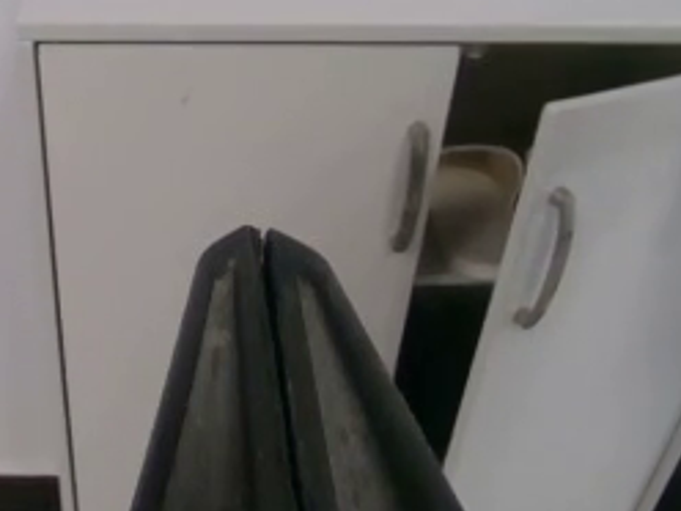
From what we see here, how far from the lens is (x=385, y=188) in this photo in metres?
0.610

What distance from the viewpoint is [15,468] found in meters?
1.066

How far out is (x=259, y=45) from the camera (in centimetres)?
53.3

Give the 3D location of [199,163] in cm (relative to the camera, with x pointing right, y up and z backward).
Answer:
(-9.2, 5.9, -57.7)

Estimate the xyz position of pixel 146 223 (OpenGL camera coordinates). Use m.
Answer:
(-0.133, 0.022, -0.606)

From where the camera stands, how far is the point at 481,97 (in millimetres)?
612

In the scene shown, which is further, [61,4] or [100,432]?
[100,432]

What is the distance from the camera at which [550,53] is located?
59.9cm

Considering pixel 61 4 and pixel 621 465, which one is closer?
pixel 61 4

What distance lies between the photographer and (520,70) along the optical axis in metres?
0.604

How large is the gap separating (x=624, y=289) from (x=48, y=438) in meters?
0.687

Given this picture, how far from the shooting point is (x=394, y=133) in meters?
0.585

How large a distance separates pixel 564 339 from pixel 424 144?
0.215 m

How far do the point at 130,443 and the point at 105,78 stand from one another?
0.349 m

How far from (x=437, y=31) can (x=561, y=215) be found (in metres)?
0.160

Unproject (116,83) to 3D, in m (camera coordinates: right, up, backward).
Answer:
(-0.134, 0.103, -0.529)

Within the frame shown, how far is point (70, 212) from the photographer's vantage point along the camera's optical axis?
58.7 cm

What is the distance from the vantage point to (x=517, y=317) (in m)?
0.681

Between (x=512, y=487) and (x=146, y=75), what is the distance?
49.0 cm

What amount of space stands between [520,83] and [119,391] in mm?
376
